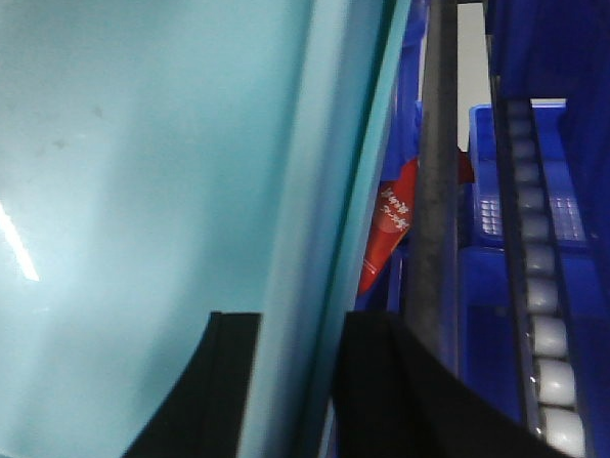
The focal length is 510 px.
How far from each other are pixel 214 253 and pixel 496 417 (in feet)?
0.424

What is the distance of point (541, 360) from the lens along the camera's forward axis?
379 mm

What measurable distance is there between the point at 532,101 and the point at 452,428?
0.569m

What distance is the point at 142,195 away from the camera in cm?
19.5

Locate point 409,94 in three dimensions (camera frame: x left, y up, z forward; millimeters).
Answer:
(-107, 137, 515)

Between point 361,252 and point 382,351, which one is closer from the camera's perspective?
point 382,351

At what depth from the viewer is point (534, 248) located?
1.467 ft

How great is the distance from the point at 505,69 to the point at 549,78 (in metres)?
0.045

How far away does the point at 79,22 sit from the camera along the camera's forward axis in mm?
202

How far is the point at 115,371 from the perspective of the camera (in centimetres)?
18.9

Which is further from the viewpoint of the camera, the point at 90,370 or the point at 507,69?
the point at 507,69

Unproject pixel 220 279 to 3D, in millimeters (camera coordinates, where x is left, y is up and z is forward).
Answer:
(31, -18, 187)

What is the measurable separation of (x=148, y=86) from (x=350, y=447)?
0.541 feet

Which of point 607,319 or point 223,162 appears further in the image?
point 607,319

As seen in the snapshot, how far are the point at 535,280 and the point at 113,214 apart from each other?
0.353 metres

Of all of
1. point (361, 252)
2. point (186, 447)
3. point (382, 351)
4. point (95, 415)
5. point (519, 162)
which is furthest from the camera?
point (519, 162)

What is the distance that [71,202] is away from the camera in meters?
0.198

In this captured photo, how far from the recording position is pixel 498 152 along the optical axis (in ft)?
1.767

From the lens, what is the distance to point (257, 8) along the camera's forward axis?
0.632 ft

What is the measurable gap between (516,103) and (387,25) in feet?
1.636

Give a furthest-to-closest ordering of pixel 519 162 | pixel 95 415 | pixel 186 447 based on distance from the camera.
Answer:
pixel 519 162 > pixel 95 415 > pixel 186 447

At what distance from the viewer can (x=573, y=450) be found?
337 millimetres

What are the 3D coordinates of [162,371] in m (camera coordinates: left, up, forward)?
(0.052, -0.052, 0.188)
